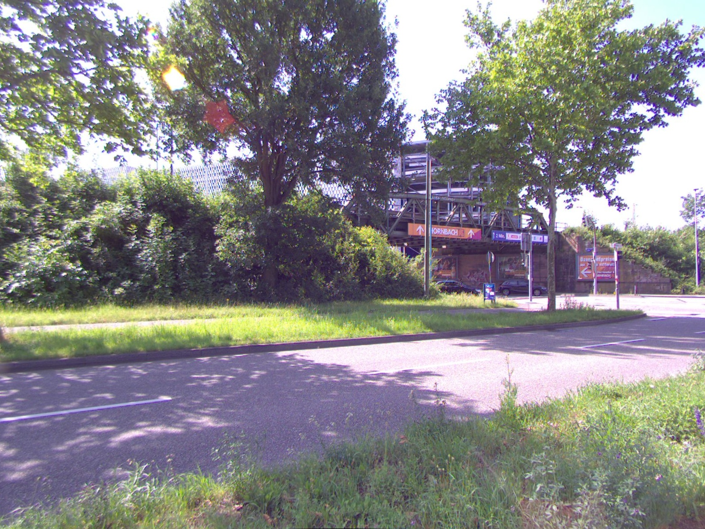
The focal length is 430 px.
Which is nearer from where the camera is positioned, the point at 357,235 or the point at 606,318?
the point at 606,318

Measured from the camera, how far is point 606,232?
49.4 meters

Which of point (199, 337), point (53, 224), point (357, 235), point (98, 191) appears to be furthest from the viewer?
point (357, 235)

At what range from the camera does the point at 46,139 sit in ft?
36.8

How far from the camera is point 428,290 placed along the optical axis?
26.9 meters

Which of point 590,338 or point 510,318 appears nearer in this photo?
point 590,338

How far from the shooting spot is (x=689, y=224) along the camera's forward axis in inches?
2155

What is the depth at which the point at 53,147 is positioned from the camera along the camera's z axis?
37.8 ft

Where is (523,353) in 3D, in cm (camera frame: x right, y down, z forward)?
(340, 171, 874)

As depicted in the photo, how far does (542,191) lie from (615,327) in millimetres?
6592

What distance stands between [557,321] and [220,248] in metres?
17.5

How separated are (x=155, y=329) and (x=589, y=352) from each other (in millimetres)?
9248

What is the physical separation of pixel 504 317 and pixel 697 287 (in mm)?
41316

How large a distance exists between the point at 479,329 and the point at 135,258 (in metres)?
15.4

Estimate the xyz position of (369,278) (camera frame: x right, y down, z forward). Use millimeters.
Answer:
(1017, 782, 25550)

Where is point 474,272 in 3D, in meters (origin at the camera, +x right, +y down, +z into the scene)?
(14.57, 0.87, 52.39)

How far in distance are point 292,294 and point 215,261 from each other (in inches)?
171

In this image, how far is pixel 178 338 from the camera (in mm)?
8908

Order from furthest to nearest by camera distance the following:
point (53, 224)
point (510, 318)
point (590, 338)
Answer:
1. point (53, 224)
2. point (510, 318)
3. point (590, 338)

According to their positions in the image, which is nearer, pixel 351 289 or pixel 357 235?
pixel 351 289

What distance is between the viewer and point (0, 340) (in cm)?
797

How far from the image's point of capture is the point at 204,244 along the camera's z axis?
75.0 feet

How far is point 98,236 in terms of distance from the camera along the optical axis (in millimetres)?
20705
